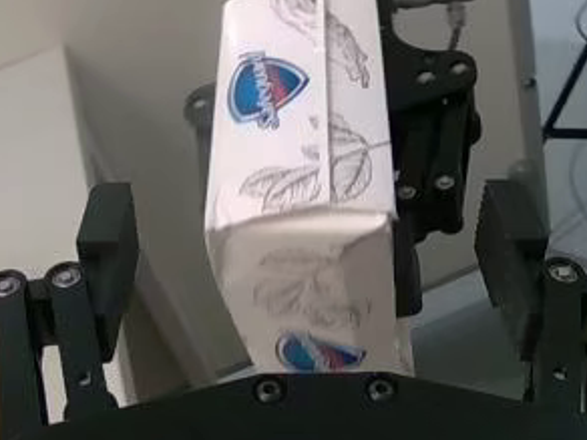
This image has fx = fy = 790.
For my depth test, please say which of the spot at pixel [437, 258] and the pack @ [300, 171] is the farther object.
spot at pixel [437, 258]

which is nearer, the spot at pixel [21, 422] or the spot at pixel [123, 169]
spot at pixel [21, 422]

Compute the norm of the vector from the spot at pixel [437, 258] to the spot at pixel [350, 304]. Measure in cm. No need to be exact.
141

Distance of the spot at pixel [358, 47] from the lens, in cm? No need to be exact.
15

How far does the spot at pixel [350, 304] lie from the point of view of this shot, in cm? No need to be exact.
15

What distance separates the spot at pixel [382, 294] from the camera, in cm? No need to be exact.
15

